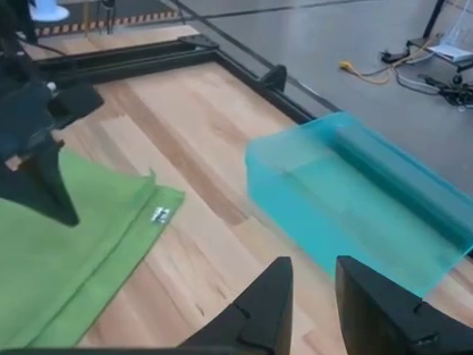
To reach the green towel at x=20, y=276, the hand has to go left.
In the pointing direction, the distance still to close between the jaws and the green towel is 8 inches.
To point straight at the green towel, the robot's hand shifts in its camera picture down.
